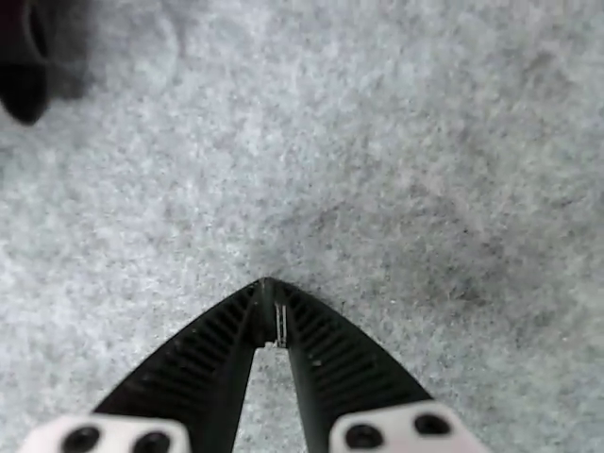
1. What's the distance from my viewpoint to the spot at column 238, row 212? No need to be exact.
Depth: 12 centimeters.
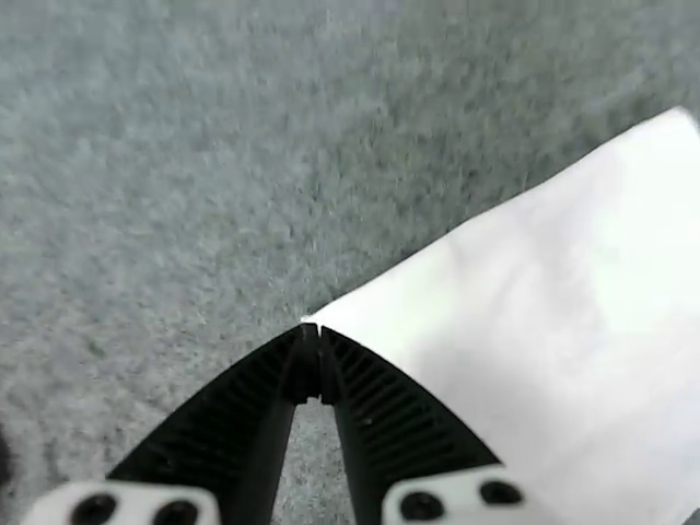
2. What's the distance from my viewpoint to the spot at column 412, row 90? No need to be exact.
Depth: 22 centimeters.
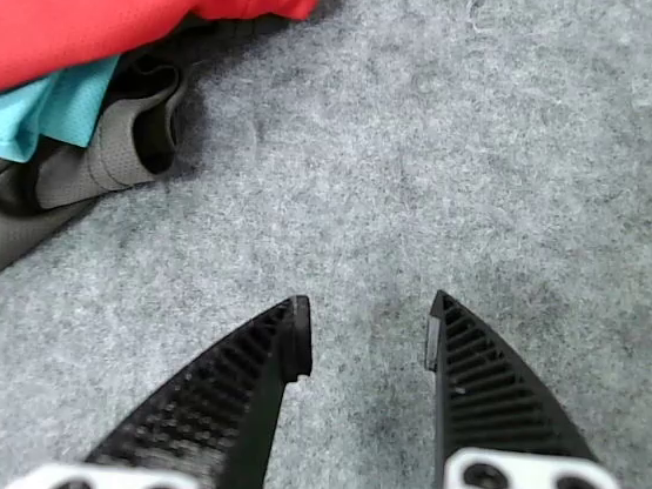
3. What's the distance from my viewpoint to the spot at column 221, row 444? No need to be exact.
Depth: 8 centimeters.
